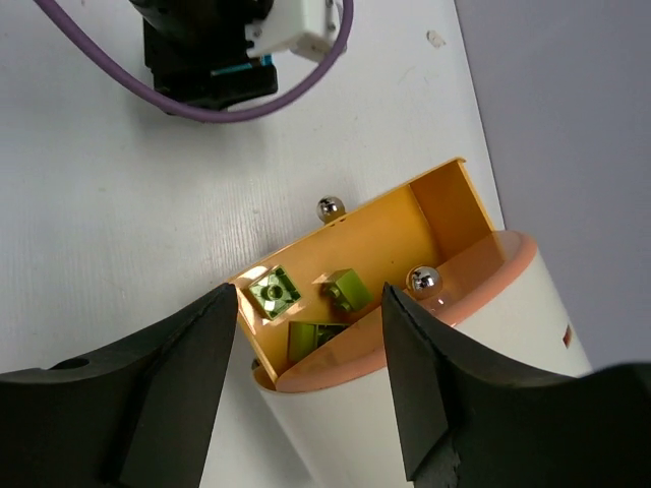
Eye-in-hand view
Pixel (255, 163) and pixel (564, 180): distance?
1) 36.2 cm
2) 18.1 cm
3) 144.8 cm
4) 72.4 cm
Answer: 1) 36.2 cm
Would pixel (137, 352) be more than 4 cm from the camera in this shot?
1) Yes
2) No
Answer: 1) Yes
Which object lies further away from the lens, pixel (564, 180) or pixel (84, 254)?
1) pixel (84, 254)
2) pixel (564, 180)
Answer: 2) pixel (564, 180)
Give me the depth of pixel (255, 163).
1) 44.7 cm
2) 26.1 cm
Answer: 1) 44.7 cm
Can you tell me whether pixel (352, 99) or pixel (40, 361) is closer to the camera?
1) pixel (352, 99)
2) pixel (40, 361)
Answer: 2) pixel (40, 361)
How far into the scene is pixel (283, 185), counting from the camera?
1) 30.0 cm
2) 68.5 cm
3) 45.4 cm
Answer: 3) 45.4 cm
